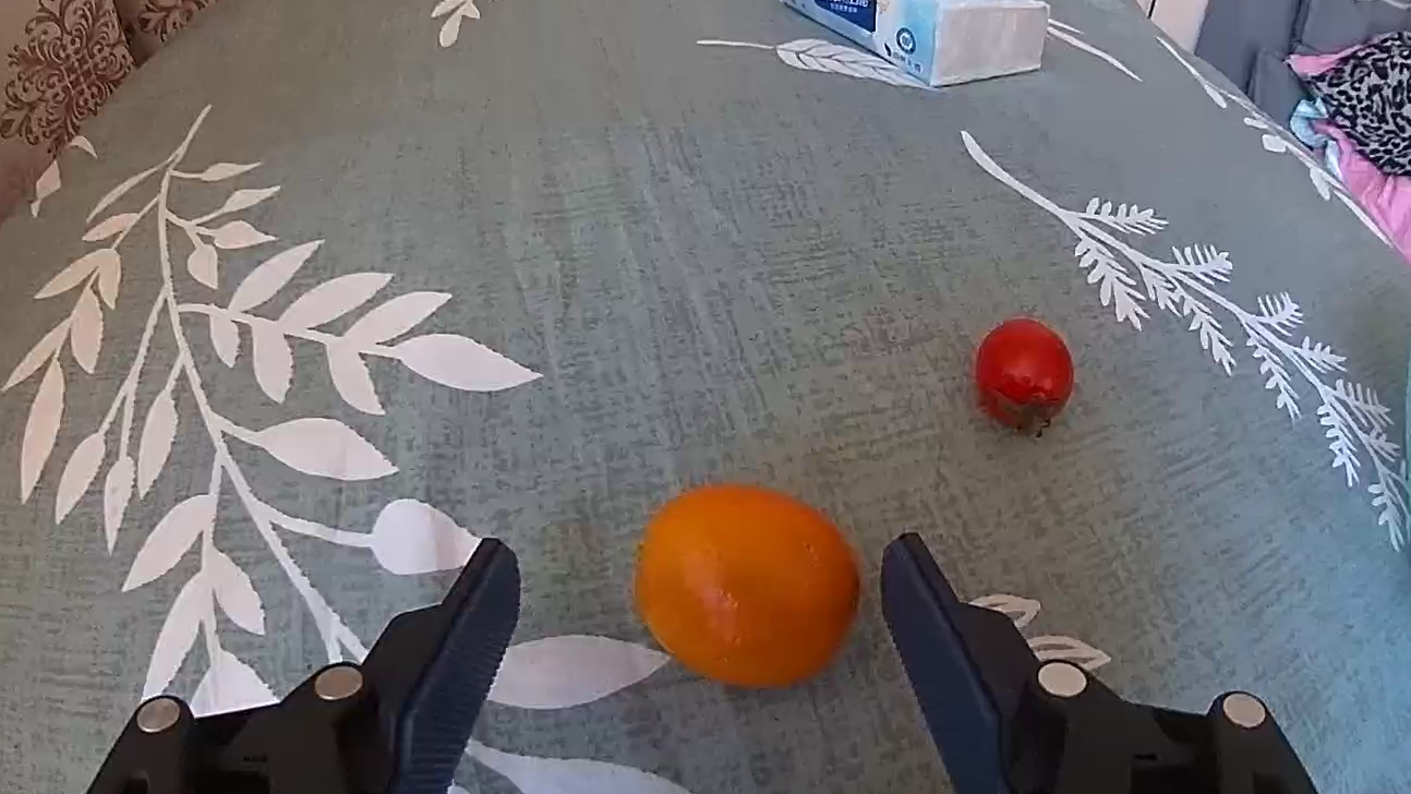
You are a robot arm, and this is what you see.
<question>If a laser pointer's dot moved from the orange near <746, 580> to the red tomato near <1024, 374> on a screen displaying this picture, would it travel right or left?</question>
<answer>right</answer>
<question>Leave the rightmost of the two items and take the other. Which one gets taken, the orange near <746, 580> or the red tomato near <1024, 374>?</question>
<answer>the orange</answer>
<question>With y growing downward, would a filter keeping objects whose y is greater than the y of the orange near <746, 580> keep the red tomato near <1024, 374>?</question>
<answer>no</answer>
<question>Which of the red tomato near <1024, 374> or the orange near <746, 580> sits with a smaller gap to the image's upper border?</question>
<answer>the red tomato</answer>
